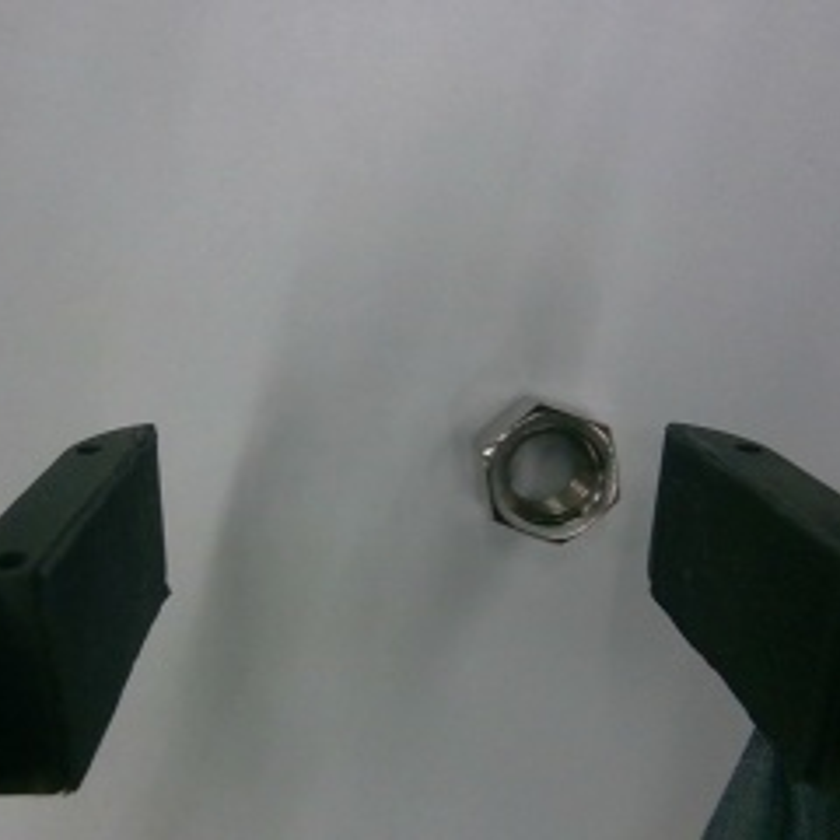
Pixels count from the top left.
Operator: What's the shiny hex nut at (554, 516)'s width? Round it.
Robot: Approximately 2 cm.
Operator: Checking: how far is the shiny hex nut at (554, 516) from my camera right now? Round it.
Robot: Approximately 12 cm.
